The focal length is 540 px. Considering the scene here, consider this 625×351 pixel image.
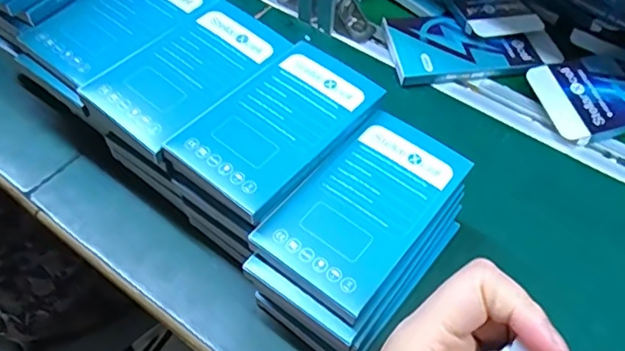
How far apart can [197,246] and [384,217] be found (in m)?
0.14

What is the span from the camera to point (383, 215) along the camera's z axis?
0.32 metres

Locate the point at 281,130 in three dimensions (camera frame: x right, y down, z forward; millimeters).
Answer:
(-20, -28, 340)

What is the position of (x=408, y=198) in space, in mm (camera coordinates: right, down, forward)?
(58, 14, 330)

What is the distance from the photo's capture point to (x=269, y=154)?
328mm

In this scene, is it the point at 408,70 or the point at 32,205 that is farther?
the point at 408,70

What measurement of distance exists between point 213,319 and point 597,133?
337 mm

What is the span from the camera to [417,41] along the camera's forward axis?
1.613 feet

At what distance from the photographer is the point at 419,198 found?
1.086 feet

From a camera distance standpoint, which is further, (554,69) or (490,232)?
(554,69)

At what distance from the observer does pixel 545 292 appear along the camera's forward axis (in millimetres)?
376

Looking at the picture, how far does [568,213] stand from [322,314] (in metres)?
0.22

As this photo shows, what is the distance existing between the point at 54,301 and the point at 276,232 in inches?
22.53

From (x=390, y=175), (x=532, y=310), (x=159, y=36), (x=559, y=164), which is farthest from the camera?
(x=559, y=164)

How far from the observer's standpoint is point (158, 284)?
361mm

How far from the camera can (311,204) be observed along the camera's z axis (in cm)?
32.5

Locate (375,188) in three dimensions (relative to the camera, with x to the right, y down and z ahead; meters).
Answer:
(0.038, 0.008, 0.332)

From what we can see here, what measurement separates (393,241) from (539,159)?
19.4 cm

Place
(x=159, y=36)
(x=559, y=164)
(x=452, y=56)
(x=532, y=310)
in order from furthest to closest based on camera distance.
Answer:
(x=452, y=56), (x=559, y=164), (x=159, y=36), (x=532, y=310)

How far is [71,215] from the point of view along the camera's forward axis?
401 mm

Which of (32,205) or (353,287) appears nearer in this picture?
(353,287)

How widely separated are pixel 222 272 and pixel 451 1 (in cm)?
33.9

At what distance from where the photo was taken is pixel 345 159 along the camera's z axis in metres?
0.35
